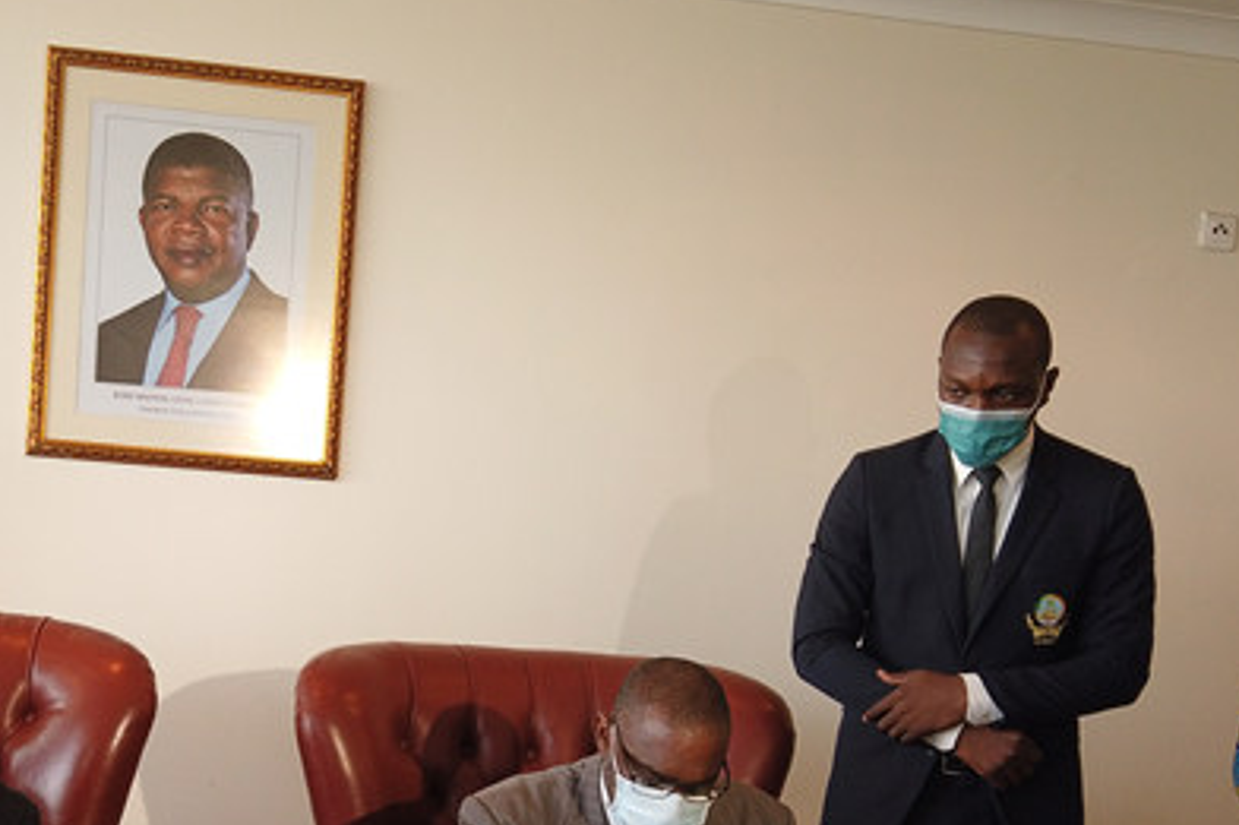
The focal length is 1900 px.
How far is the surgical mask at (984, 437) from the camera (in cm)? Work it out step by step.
Edges: (938, 429), (1029, 429)
Physical size ~ 13.9 cm
Size in the image = 1029 - 938 = 91 px
Depth = focal length * physical size / size in the image = 1900 * 13.9 / 91 = 290.2 cm
